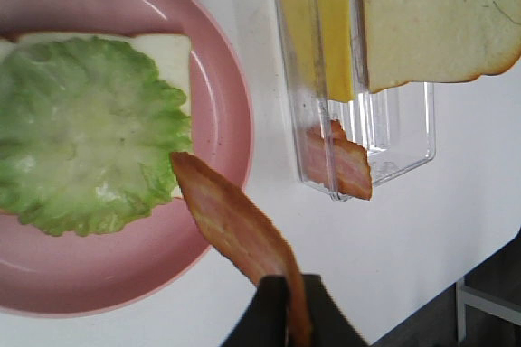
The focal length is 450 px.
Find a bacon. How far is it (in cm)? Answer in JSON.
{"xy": [350, 155], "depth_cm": 33.0}
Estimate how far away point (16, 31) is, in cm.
24.1
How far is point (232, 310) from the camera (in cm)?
37.6
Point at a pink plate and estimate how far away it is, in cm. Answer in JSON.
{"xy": [69, 273], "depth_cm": 27.8}
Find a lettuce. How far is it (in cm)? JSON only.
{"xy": [93, 124], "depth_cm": 25.4}
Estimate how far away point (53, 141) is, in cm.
24.2
